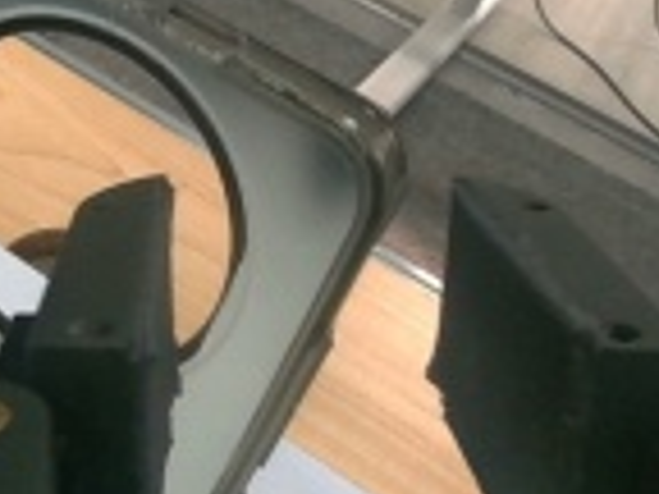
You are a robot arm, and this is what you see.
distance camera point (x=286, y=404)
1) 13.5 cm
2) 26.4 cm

1

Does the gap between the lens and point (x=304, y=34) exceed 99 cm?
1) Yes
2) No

1

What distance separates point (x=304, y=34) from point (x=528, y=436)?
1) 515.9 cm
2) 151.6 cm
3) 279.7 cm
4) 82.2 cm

2

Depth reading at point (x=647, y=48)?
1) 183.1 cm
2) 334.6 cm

1

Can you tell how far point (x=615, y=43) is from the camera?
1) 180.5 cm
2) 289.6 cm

1

